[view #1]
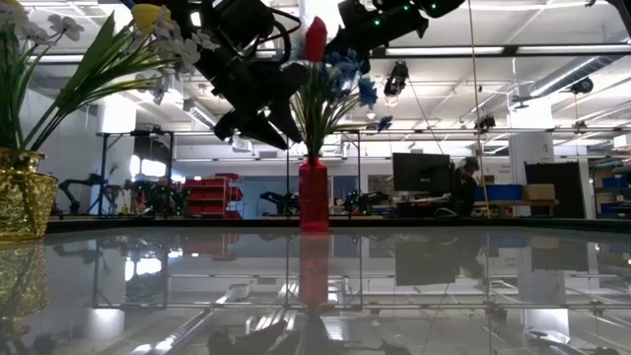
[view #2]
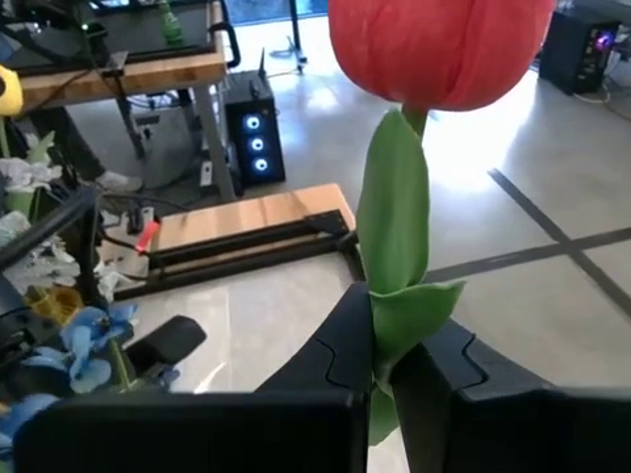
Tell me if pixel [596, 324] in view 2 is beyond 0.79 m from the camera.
Yes.
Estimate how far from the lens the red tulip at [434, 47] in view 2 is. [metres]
0.07 m.
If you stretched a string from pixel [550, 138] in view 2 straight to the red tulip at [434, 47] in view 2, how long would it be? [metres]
2.74 m.
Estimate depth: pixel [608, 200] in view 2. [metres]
1.92 m.
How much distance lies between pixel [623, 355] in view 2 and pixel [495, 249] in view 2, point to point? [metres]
0.60 m.
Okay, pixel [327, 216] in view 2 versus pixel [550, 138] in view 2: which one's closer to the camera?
Pixel [327, 216] in view 2.
